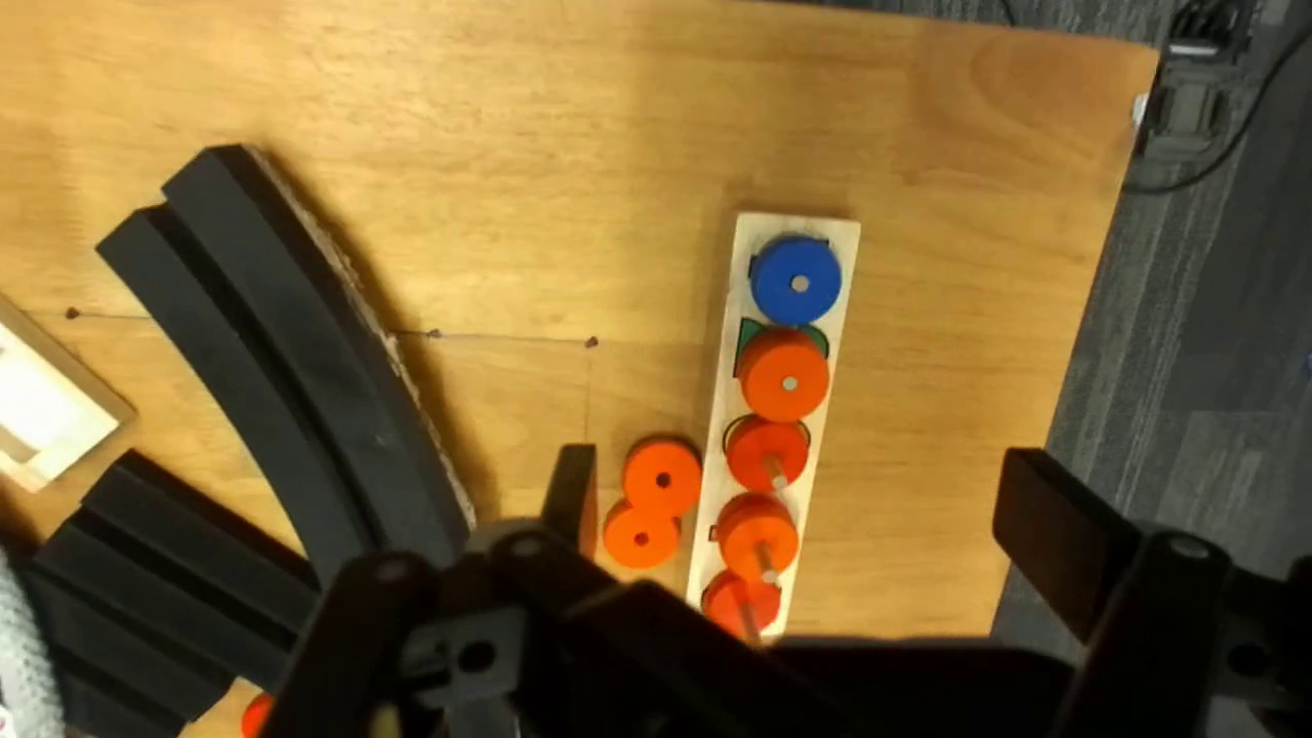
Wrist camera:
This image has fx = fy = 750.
If a push sent the orange disc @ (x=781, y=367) sliding toward the black curved strip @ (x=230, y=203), which direction would it head from the camera's viewpoint, left or right? left
From the camera's view, would pushing the orange disc on its right side make it slide toward the black curved strip? yes
Tearing strips off a print of this image starting at its bottom, which of the orange disc or the black curved strip is torn away first? the orange disc
Which is safer from a crop that removes the bottom part of the photo, the black curved strip or the orange disc? the black curved strip
